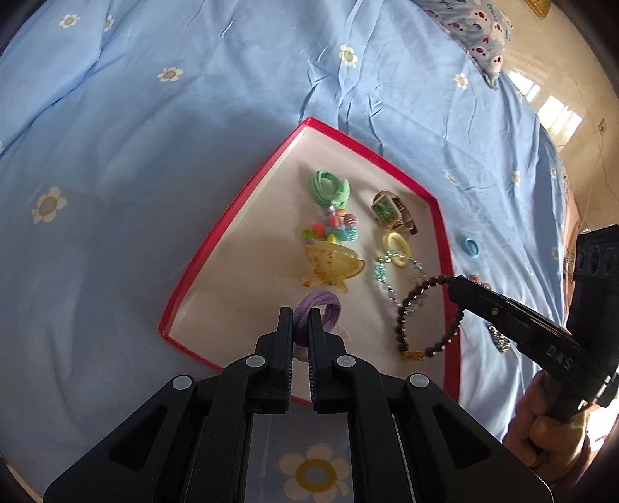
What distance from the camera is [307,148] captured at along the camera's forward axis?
0.263 metres

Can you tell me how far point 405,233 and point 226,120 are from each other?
0.267 m

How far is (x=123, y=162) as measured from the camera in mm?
185

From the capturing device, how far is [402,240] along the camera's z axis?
23.8cm

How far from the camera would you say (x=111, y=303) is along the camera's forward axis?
4.80 inches

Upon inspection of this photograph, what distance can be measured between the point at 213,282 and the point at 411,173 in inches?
13.36

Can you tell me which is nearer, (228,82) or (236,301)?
(236,301)

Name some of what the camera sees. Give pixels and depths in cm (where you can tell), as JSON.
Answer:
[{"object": "yellow ring", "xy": [395, 243]}, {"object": "dark bead bracelet", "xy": [409, 309]}, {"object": "purple hair tie", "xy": [318, 298]}, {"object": "amber clip", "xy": [332, 266], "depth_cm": 16.0}, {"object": "green hair tie", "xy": [329, 188]}, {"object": "red-rimmed box", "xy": [231, 216], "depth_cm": 14.6}]

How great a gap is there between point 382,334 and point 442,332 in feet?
0.247

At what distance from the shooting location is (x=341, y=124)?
1.204 ft

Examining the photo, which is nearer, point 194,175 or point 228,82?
point 194,175

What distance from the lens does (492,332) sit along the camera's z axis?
0.222m

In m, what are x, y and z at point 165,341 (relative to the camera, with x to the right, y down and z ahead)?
(-0.081, 0.053, 0.122)

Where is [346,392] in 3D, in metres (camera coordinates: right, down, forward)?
(0.015, 0.045, 0.067)

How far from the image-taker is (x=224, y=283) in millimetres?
144

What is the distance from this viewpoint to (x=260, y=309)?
0.477 ft

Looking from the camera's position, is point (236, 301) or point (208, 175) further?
point (208, 175)

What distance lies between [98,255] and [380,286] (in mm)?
232
